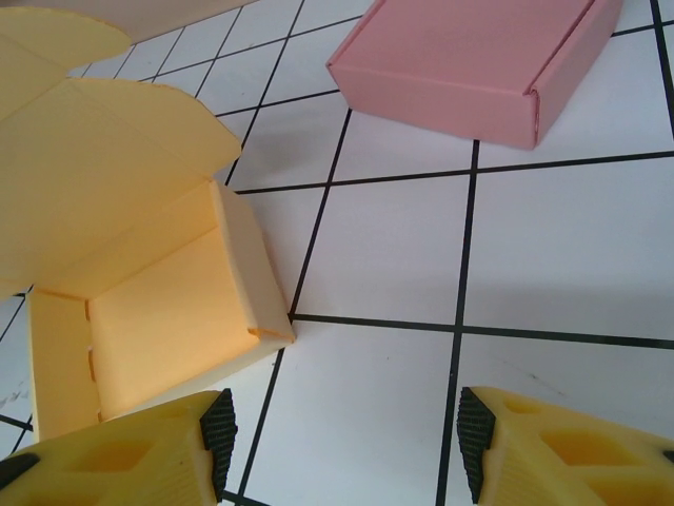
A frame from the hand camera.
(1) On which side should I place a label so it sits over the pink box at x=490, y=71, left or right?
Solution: right
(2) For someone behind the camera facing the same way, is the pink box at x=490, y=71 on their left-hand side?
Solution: no
